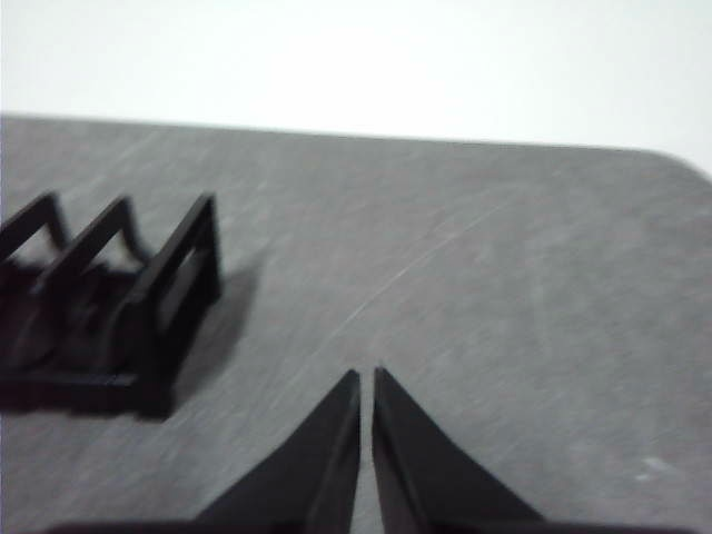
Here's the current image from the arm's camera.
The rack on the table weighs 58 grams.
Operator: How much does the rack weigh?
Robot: The rack weighs 58 grams.
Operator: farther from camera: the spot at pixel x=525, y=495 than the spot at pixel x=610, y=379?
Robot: no
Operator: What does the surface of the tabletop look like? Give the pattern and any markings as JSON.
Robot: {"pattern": "mottled", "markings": "faint light streaks"}
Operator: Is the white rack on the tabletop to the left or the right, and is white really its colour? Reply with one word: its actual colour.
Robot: Black
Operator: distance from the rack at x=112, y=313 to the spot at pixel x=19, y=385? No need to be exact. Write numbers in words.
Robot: six centimetres
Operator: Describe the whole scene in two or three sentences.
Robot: A dark slotted rack stands on the left side of a mottled grey tabletop, and the rest of the surface is mostly bare. The background beyond the table is plain white. The dark fingers of a gripper reach in from the bottom edge of the view.
